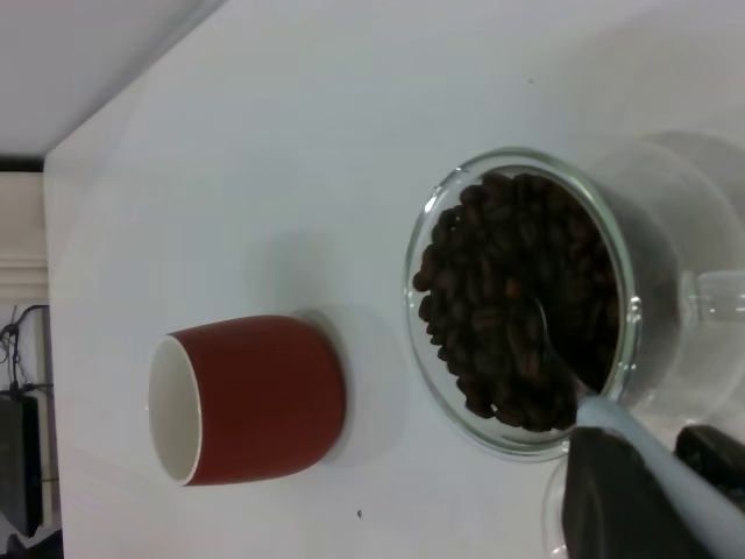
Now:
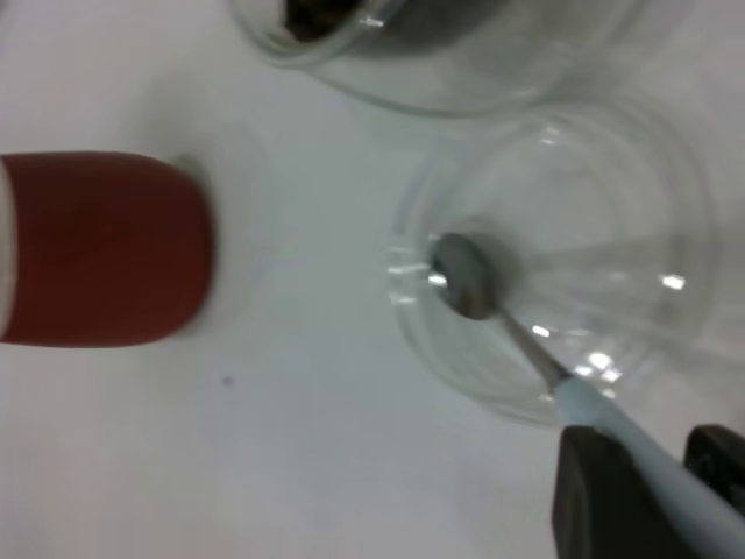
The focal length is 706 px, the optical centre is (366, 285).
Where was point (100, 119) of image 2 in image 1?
[233, 247]
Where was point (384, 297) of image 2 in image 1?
[509, 504]
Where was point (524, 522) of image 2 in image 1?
out of view
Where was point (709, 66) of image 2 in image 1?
out of view
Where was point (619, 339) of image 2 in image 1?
out of view
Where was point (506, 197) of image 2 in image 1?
hidden
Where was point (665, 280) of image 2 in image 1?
out of view
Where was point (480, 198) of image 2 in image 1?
hidden
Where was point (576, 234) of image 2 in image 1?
hidden
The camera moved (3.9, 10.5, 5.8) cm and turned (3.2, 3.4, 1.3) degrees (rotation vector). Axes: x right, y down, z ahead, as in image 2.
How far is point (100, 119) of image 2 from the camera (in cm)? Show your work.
Same point in image 1: (233, 247)
Lens distortion: small
Corrected for the turn = (233, 247) rotated by (-3.2, -3.4, -1.3) degrees = (189, 290)
Disparity in y = 290 - 119 = 171 px
Pixels from centre = 290 - 285 = 5 px
Depth = (focal length * move down - pixels from centre * move ahead) / disparity = (706 * 10.5 - 5 * 5.8) / 171 = (7413 - 29) / 171 = 7384 / 171 = 43.2 cm
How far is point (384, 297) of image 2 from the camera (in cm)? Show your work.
Same point in image 1: (509, 504)
Lens distortion: small
Corrected for the turn = (509, 504) rotated by (-3.2, -3.4, -1.3) degrees = (474, 543)
Disparity in y = 543 - 297 = 246 px
Pixels from centre = 543 - 285 = 258 px
Depth = (focal length * move down - pixels from centre * move ahead) / disparity = (706 * 10.5 - 258 * 5.8) / 246 = (7413 - 1496.4) / 246 = 5916.6 / 246 = 24.1 cm
